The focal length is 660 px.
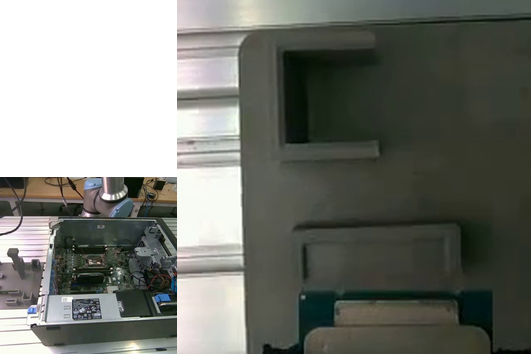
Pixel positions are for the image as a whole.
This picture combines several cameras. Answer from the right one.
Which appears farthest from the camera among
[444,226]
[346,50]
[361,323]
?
[444,226]

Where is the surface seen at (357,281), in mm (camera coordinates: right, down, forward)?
(1, 35, 228)

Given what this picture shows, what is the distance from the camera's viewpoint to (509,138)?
237mm

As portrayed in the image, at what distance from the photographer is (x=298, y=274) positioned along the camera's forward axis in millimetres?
226

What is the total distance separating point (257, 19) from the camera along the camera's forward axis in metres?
0.24

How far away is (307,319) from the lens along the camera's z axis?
0.15m

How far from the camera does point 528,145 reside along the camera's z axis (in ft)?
0.78

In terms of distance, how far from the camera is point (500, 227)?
0.24m

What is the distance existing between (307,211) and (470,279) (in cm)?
6.3

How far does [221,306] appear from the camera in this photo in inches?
9.63

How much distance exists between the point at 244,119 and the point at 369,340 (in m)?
0.11

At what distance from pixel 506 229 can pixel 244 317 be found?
10.0 centimetres

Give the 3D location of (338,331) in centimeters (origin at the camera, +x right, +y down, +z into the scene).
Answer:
(-0.3, 3.4, 14.9)

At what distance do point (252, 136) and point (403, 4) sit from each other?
0.07 metres

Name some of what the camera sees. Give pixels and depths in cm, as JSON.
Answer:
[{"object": "grey fixture plate", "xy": [526, 165], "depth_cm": 23.8}, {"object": "shallow rectangular pocket", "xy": [376, 254], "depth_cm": 22.7}]

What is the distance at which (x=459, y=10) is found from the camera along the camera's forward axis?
0.24 meters

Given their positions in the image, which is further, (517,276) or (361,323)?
(517,276)
